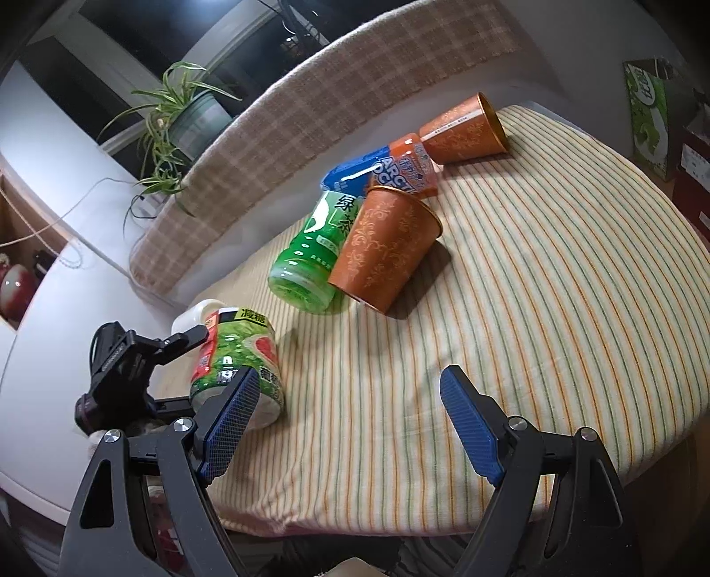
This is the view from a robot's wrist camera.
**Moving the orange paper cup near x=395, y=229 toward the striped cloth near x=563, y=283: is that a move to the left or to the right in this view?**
right

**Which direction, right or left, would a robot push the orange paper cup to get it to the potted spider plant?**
left

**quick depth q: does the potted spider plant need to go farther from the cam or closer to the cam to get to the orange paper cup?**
closer

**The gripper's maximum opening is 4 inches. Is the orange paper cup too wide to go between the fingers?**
no

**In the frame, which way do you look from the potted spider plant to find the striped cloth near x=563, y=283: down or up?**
down

